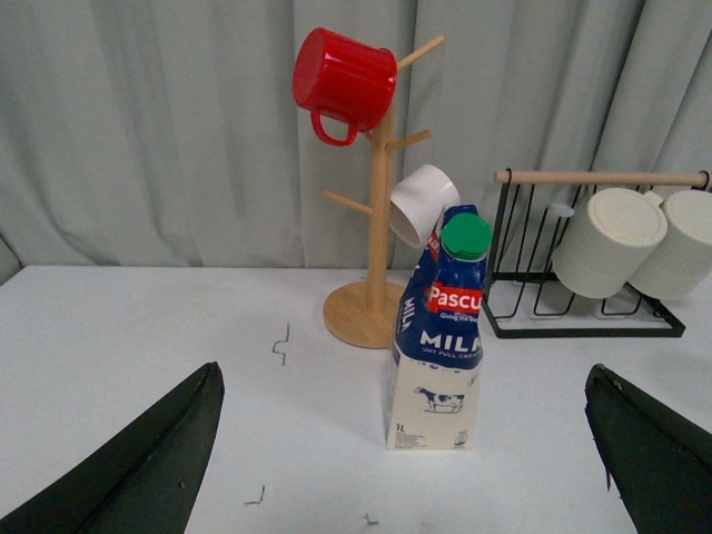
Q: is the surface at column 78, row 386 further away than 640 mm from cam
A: No
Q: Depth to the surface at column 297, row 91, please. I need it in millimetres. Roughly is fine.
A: Roughly 385 mm
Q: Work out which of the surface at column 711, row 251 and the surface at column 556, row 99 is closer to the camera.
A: The surface at column 711, row 251
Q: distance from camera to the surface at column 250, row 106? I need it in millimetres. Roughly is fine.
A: Roughly 493 mm
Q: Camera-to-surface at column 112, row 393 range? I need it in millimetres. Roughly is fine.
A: Roughly 436 mm
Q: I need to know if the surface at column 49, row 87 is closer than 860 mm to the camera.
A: Yes
